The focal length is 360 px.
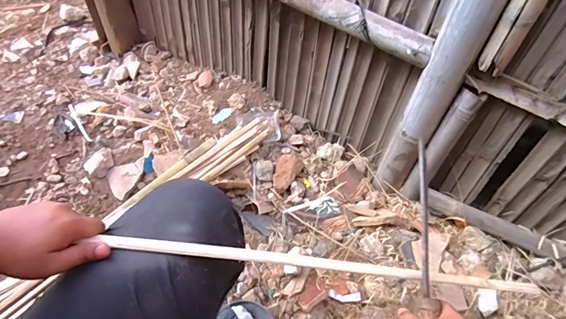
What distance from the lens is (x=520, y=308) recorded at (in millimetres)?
780

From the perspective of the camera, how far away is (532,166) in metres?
0.774

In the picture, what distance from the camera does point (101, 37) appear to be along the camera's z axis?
4.003ft

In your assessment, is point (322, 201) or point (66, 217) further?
point (322, 201)

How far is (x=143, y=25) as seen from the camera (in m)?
1.179

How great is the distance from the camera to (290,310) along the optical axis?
2.576 feet

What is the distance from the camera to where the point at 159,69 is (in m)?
1.153

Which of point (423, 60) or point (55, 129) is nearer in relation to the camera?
point (423, 60)

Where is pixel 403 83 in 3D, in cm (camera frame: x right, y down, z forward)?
(27.4, -17.1, 82.5)

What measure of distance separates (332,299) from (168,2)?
92.2 cm

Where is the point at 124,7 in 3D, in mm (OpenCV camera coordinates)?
(-495, -475, 1147)

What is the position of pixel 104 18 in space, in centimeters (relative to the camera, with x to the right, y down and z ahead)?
(-56.2, -44.5, 115.3)

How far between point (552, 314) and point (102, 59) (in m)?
1.420

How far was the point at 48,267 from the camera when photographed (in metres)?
0.407

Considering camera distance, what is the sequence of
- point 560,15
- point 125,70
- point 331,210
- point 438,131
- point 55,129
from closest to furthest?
point 560,15 → point 438,131 → point 331,210 → point 55,129 → point 125,70

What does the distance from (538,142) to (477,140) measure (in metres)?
0.111

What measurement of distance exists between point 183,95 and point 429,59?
69.0 cm

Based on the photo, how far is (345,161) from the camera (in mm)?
968

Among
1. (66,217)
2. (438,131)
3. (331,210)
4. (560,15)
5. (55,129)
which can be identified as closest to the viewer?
(66,217)

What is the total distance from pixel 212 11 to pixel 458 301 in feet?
3.050

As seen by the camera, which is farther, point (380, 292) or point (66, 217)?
point (380, 292)

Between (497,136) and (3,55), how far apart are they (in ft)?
4.767

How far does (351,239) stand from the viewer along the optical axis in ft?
2.868
